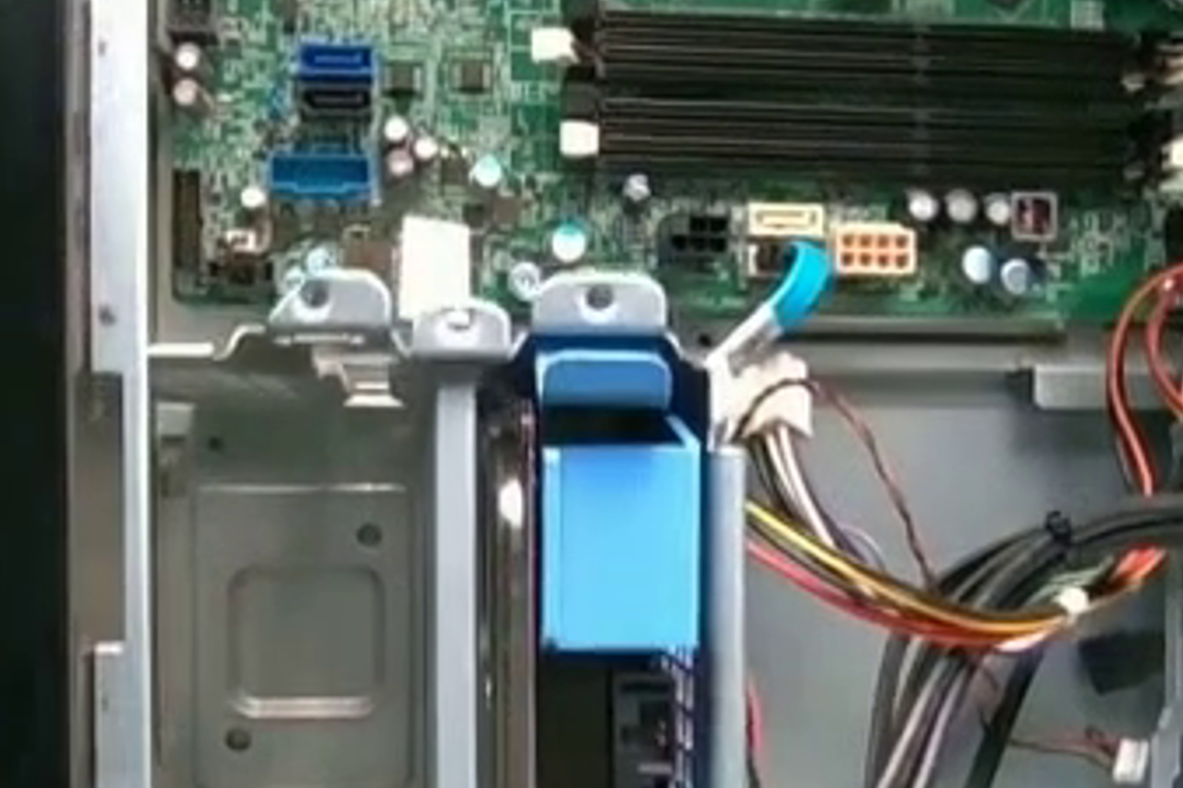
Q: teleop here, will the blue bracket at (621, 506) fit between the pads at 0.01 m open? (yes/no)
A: no
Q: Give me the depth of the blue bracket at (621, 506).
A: 0.180 m
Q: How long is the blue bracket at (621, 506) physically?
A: 0.039 m
